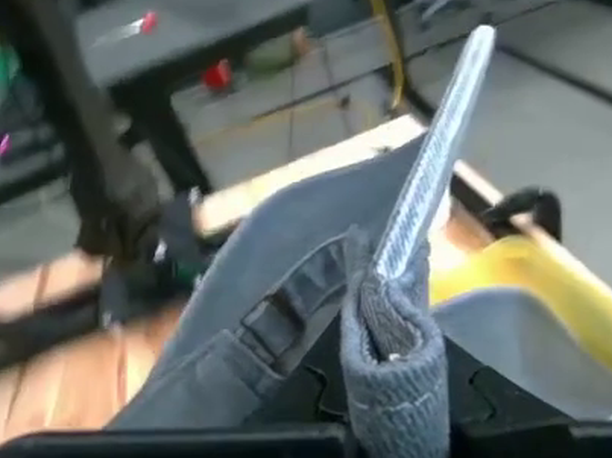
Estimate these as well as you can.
[request] Say the depth of point column 498, row 231. [cm]
[reply] approximately 49.7 centimetres
[request] Say how far point column 392, row 76 is from point column 353, row 18. [cm]
[reply] approximately 102.7 centimetres
[request] Estimate how far from the lens point column 216, row 32 is. [cm]
[reply] approximately 93.6 centimetres
[request] which is deeper point column 353, row 18 or point column 37, row 310
[reply] point column 353, row 18
[request] depth of point column 503, row 100
[cm]
[reply] approximately 230.9 centimetres
[request] Given point column 392, row 76 and point column 199, row 14, return the one farther from the camera.
[reply] point column 392, row 76
[request] Estimate the true distance between point column 199, row 14 and point column 498, row 231. [cm]
[reply] approximately 82.9 centimetres
